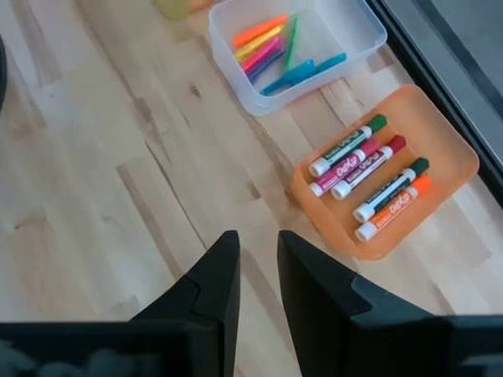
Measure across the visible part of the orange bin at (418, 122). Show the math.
Real size: about 19.5 cm
Edges: (318, 229), (447, 119)
Size in pixels = sqrt((447 - 318)^2 + (229 - 119)^2) = 170 px
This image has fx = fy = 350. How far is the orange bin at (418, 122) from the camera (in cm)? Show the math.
Depth = focal length * real size / size in pixels = 350 * 19.5 / 170 = 40.1 cm
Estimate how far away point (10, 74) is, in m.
0.405
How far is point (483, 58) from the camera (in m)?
1.600
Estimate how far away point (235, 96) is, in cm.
43.6
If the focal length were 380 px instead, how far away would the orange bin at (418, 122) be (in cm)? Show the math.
Depth = focal length * real size / size in pixels = 380 * 19.5 / 170 = 43.6 cm
